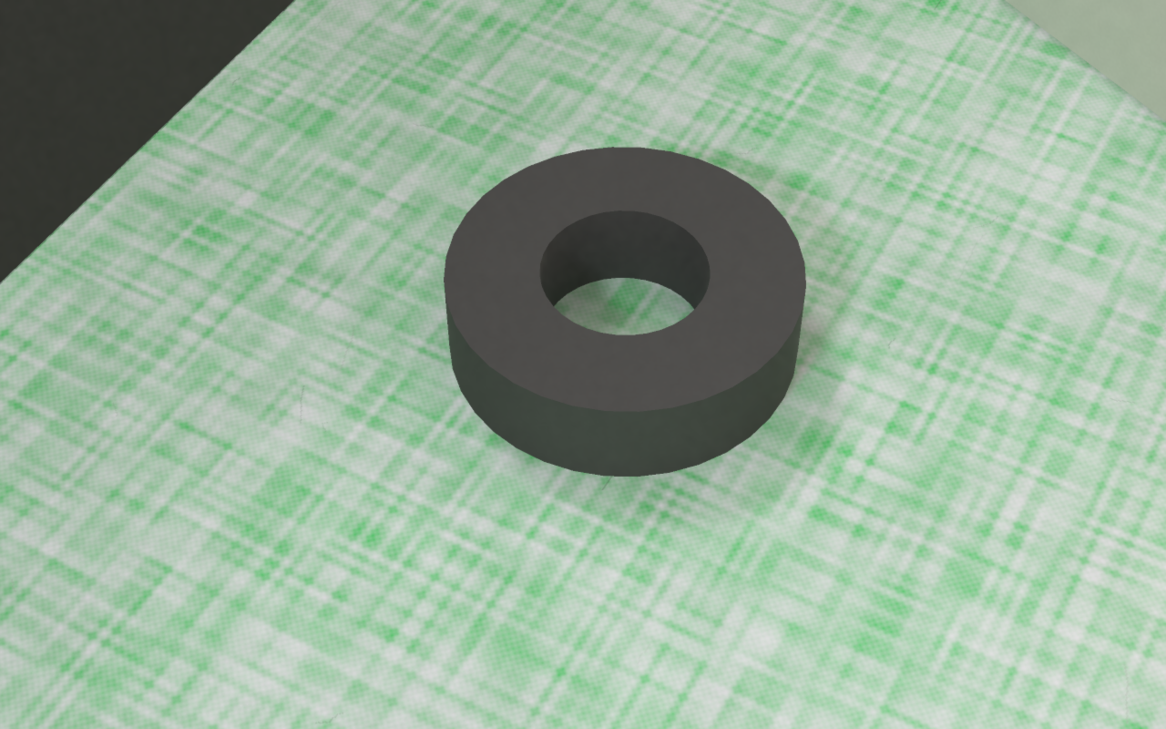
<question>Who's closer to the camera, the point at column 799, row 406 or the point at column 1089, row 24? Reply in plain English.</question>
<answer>The point at column 799, row 406, it seems.</answer>
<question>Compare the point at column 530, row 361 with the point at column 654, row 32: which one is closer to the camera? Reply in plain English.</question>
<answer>Pretty sure it's the point at column 530, row 361.</answer>
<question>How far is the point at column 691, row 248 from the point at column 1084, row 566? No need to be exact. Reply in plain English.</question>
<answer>It comes to 94 millimeters.</answer>
